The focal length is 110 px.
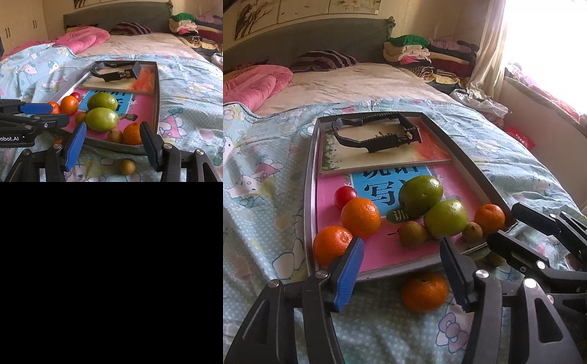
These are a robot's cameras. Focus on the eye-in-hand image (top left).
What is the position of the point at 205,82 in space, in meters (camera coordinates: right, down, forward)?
(0.288, -0.030, 0.265)

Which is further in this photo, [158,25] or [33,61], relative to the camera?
[158,25]

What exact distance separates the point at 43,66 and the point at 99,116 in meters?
0.445

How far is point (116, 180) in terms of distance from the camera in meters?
0.116

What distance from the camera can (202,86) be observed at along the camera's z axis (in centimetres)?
24.7

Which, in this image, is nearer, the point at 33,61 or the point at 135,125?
the point at 135,125

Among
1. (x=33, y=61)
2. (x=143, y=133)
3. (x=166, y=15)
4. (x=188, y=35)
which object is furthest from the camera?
(x=166, y=15)

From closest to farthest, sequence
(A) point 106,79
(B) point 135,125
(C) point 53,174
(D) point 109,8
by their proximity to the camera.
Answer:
(C) point 53,174 < (B) point 135,125 < (A) point 106,79 < (D) point 109,8

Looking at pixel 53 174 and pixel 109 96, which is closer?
pixel 53 174

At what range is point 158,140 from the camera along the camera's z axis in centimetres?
8.1

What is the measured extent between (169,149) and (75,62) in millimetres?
564

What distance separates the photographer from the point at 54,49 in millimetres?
571

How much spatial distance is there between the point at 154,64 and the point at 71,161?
0.359m

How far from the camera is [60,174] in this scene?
4.8 cm

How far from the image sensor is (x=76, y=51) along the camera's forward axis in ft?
2.345

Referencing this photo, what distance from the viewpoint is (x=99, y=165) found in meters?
0.141

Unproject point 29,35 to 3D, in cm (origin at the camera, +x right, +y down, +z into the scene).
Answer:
(-186.6, -126.7, 189.6)

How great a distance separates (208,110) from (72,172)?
26.8 centimetres

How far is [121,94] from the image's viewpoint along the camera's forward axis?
266mm

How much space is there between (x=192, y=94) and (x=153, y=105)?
0.106 m

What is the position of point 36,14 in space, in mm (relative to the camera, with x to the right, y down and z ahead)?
(-1853, -1905, 1890)

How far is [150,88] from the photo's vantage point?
25.8cm

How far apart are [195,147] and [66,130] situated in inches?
7.70
